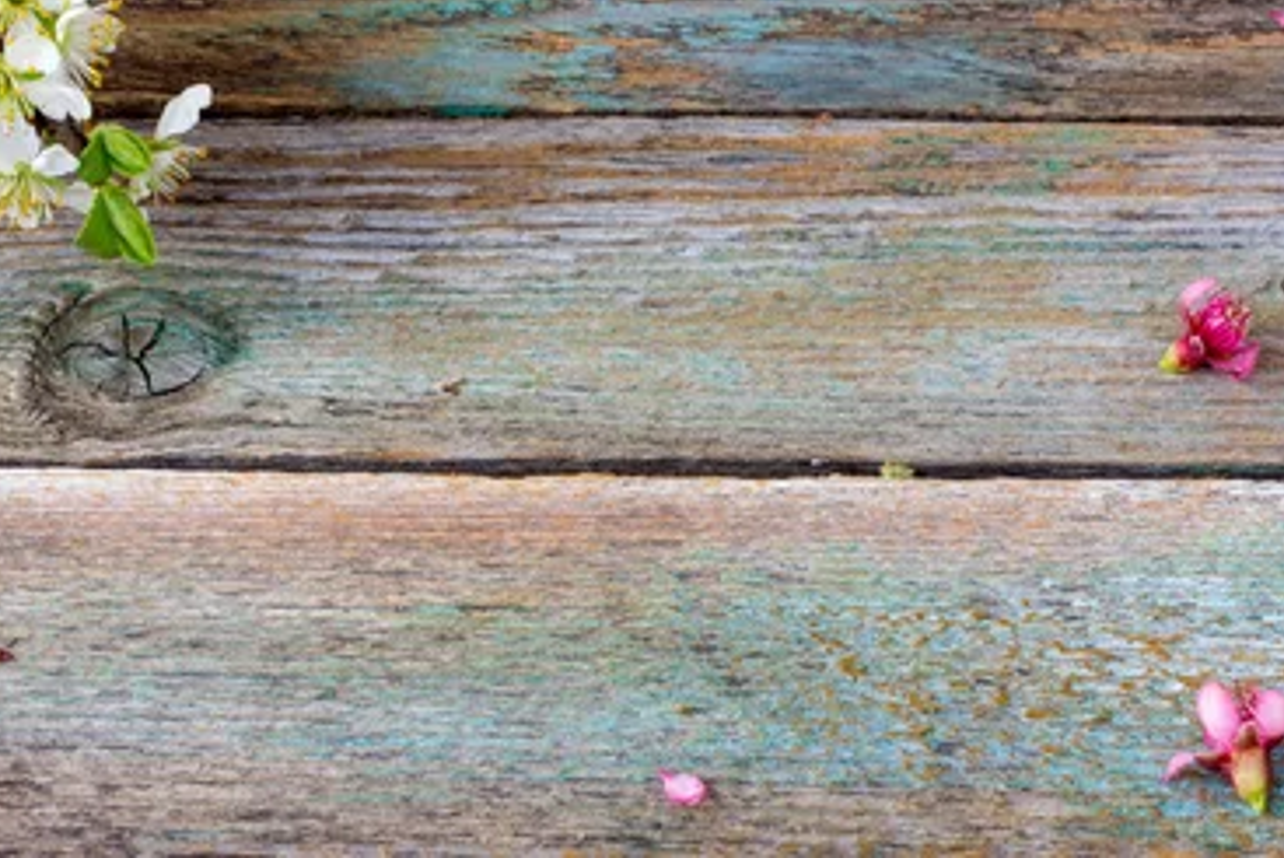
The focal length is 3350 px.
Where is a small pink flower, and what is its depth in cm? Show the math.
Location: (1240, 737)
Edges: (1170, 782), (1268, 691)
Size in the image = √((1268 − 1170)² + (782 − 691)²) = 134 px
Actual size ≈ 2.6 cm
Distance = focal length × actual size ÷ size in the image = 3350 × 2.6 ÷ 134 = 65.0 cm
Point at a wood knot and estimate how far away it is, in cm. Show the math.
Location: (124, 358)
Edges: (22, 386), (232, 327)
Size in the image = √((232 − 22)² + (386 − 327)²) = 218 px
Actual size ≈ 4.5 cm
Distance = focal length × actual size ÷ size in the image = 3350 × 4.5 ÷ 218 = 69.2 cm
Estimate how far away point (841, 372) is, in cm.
69.1
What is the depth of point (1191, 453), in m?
0.683
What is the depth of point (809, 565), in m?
0.670
